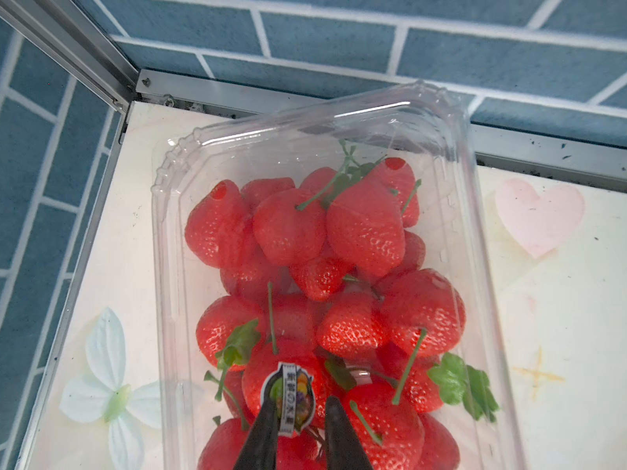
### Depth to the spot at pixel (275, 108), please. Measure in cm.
Around 23.3 cm.

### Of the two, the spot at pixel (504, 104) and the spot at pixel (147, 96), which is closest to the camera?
The spot at pixel (504, 104).

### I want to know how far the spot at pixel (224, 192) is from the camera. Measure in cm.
Around 14.3 cm.

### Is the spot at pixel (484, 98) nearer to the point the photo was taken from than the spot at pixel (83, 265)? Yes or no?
Yes.

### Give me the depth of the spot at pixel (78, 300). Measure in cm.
Around 20.5 cm.

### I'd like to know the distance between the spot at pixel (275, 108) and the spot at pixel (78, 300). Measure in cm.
Around 22.3 cm.

